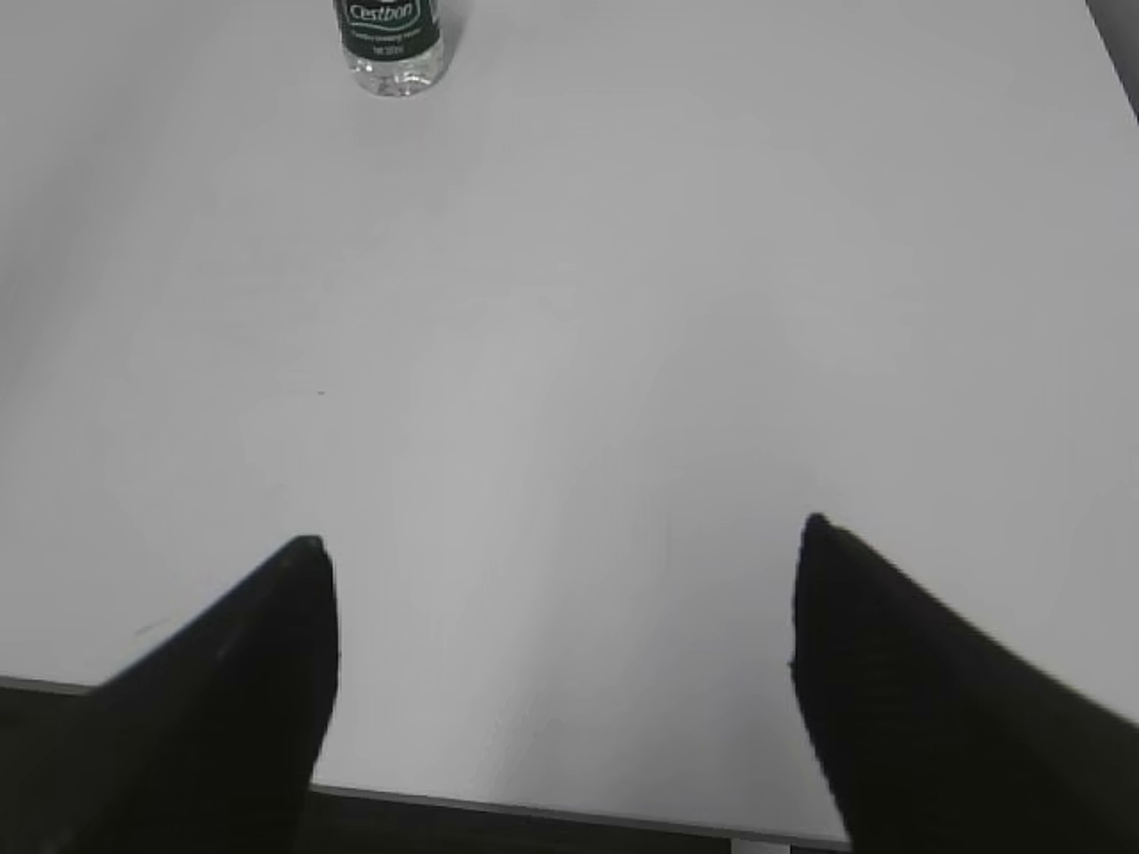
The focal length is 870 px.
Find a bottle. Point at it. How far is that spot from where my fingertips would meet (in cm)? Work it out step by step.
Where the fingertips would meet: pixel (565, 577), depth ≈ 12.1 cm
Bottle: pixel (394, 40), depth ≈ 50.8 cm
Forward = object depth − fingertip depth = 50.8 − 12.1 = 38.7 cm
Right of the fingertips ≈ -10.3 cm
Down from the fingertips ≈ -23.0 cm
Straight-line distance = √(forward² + right² + down²) = √(38.7² + (-10.3)² + (-23.0)²) = 46.2 cm
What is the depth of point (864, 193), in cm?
48.9
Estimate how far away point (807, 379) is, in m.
0.41
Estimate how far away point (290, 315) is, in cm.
43.2
